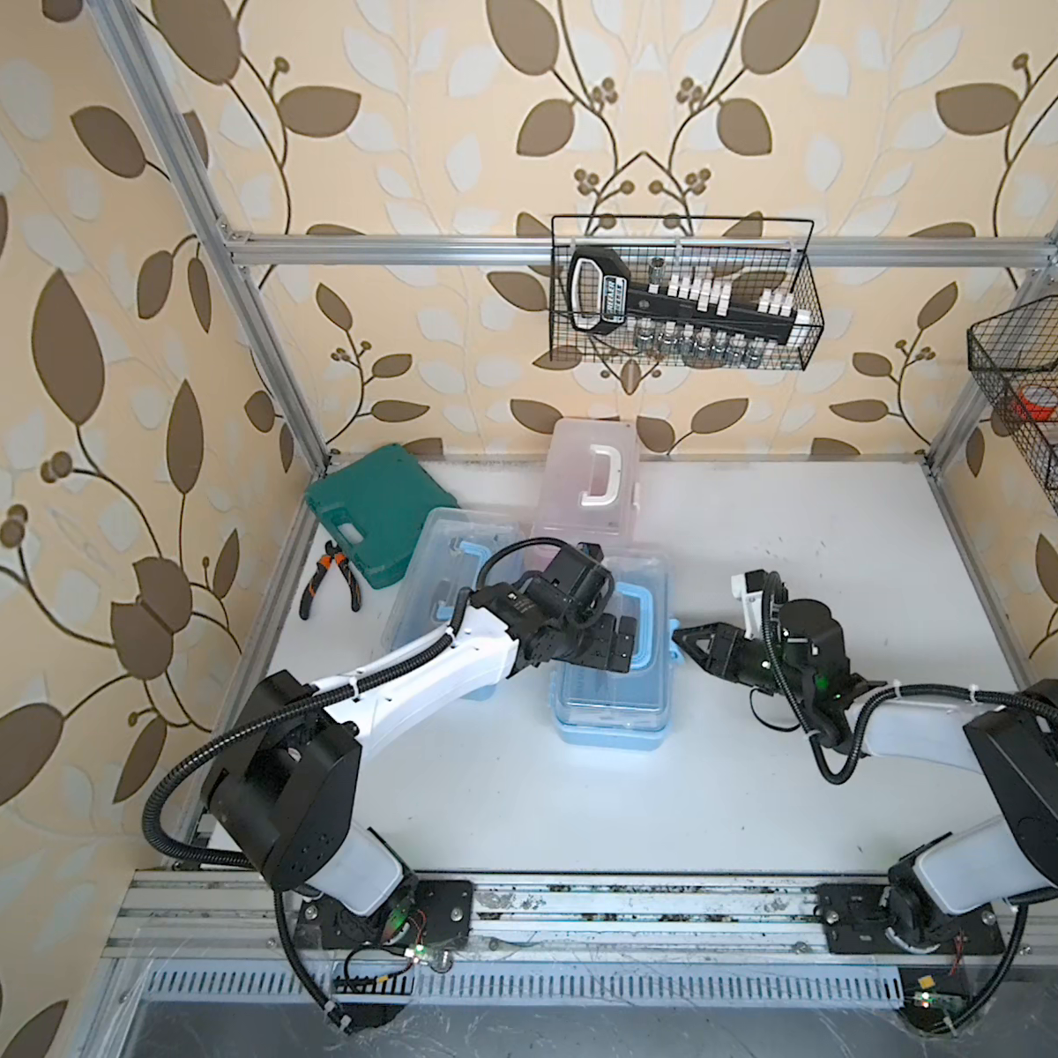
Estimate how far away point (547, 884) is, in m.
0.782
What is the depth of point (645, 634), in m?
0.856
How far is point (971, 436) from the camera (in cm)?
118.3
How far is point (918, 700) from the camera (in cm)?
59.8
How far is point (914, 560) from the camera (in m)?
1.081
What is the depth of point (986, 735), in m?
0.476
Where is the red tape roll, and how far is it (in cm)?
(1034, 402), 82.2 cm
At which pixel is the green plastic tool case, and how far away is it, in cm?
(378, 502), 109.2 cm
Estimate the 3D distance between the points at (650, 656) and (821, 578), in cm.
38.4
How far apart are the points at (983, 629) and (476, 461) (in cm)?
89.7
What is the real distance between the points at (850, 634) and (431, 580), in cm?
64.1
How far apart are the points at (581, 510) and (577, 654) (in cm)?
31.0
